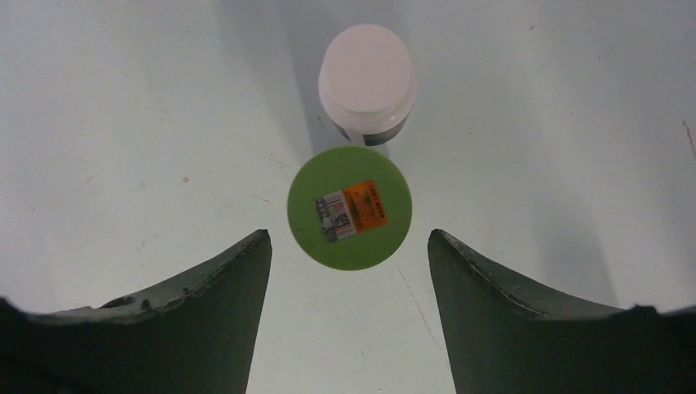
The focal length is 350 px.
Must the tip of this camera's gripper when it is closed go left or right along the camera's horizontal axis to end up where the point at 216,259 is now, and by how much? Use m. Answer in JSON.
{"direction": "left", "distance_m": 0.041}

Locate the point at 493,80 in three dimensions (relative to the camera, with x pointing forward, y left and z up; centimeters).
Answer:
(23.4, -9.5, 7.9)

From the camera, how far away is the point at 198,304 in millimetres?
81

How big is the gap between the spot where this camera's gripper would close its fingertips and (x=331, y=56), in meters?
0.080

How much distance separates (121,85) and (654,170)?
0.370 meters

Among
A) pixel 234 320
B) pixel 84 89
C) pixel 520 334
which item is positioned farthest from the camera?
pixel 84 89

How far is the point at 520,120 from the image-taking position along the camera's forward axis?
23.3 cm

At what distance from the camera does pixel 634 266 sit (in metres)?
0.231

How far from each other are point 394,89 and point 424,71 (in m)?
0.096

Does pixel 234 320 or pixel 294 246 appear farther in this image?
pixel 294 246

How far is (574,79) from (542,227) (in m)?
0.100

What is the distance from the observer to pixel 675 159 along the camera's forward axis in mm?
228

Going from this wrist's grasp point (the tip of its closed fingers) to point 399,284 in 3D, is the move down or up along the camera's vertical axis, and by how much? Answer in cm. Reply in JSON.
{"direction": "down", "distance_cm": 4.2}

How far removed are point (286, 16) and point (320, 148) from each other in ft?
0.310

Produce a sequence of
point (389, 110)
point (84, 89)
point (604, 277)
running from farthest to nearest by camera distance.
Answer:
1. point (84, 89)
2. point (604, 277)
3. point (389, 110)

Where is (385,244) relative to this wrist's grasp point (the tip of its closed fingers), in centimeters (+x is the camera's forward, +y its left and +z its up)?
(-1.4, -1.4, 0.0)

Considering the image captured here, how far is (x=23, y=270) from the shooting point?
26.1cm

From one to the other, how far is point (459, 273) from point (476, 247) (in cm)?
13.7

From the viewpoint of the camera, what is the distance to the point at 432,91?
0.777ft

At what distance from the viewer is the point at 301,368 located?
0.817ft

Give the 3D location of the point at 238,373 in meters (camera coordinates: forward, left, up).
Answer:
(0.110, 0.035, -0.055)

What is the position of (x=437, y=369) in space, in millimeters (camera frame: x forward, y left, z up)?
(243, -60, -118)

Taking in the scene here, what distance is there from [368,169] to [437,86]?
5.15 inches

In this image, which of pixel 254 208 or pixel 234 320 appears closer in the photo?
pixel 234 320

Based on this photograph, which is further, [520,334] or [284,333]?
[284,333]

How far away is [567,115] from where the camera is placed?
9.11 inches

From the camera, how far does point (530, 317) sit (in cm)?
6.7
